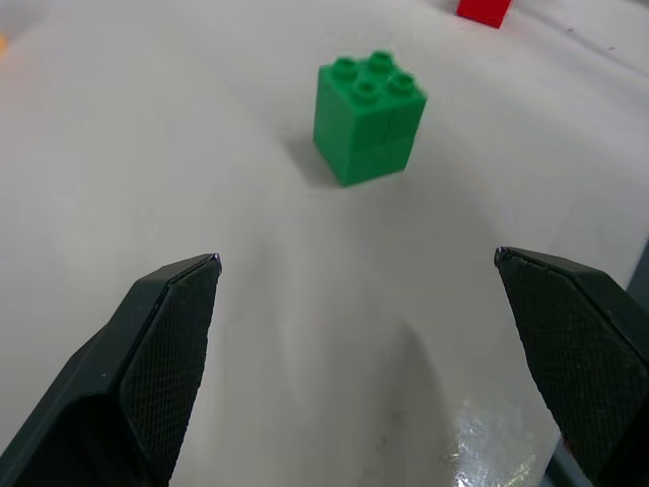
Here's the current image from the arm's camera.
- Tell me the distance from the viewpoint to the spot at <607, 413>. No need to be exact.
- 6 cm
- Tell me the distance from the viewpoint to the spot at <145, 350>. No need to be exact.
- 6 cm
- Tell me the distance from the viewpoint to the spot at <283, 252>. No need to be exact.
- 15 cm
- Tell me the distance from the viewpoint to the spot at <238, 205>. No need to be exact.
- 16 cm
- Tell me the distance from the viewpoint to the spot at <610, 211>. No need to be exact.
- 18 cm
